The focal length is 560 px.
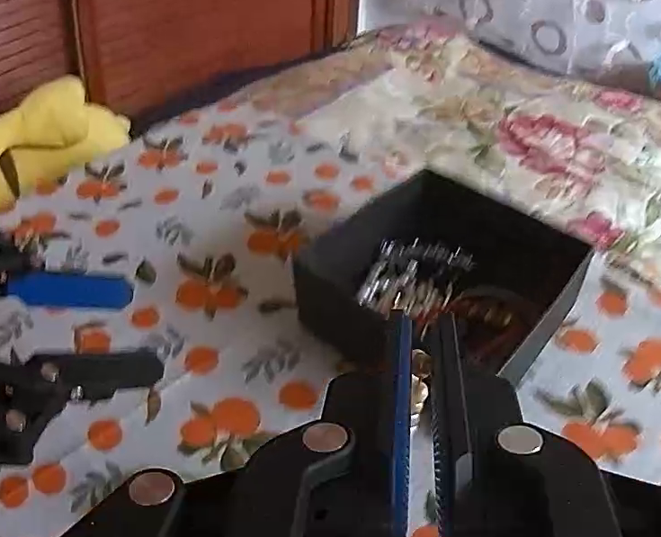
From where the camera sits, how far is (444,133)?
3.651 feet

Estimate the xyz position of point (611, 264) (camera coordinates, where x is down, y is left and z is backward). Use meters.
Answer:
(0.002, -0.431, -0.780)

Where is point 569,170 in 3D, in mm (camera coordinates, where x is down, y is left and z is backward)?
(-186, -466, -1001)

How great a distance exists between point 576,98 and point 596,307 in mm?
1106

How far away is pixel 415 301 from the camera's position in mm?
339

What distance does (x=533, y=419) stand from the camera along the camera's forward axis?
281 mm

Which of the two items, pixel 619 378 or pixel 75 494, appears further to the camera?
pixel 619 378

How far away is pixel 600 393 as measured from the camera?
0.948ft

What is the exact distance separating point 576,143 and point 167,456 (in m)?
1.092

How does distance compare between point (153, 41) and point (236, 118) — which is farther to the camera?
point (153, 41)

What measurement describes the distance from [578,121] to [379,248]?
3.354 feet

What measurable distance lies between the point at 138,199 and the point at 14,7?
2.114 ft

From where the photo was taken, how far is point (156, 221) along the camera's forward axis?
0.415m

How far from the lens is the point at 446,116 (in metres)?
1.177

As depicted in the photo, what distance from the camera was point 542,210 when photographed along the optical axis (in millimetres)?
895

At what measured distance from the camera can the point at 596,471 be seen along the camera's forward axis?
0.231 feet

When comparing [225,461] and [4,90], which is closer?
[225,461]

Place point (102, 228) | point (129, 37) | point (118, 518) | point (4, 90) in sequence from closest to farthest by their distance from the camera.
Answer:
1. point (118, 518)
2. point (102, 228)
3. point (4, 90)
4. point (129, 37)

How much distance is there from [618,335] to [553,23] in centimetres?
193.7

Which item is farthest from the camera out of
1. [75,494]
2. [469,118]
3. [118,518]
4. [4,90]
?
[469,118]

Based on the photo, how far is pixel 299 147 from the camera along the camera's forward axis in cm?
49.3

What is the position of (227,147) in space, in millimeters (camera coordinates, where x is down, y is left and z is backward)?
(-109, 97, -497)

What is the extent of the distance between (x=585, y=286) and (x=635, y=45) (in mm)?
1849
